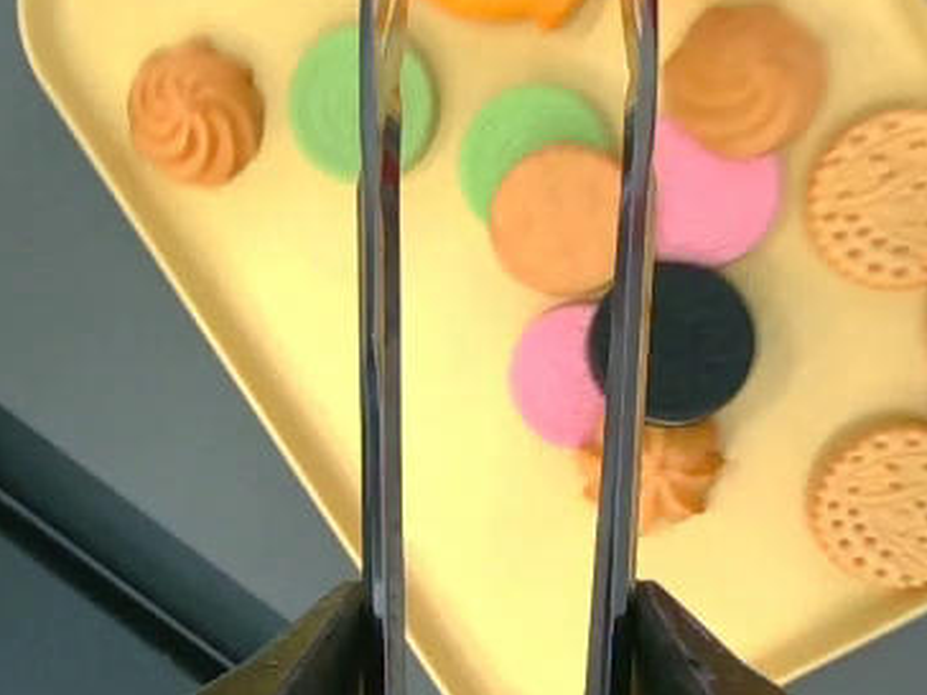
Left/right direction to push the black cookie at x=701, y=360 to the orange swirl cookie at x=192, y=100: left.
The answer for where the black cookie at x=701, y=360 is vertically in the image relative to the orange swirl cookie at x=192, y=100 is down.
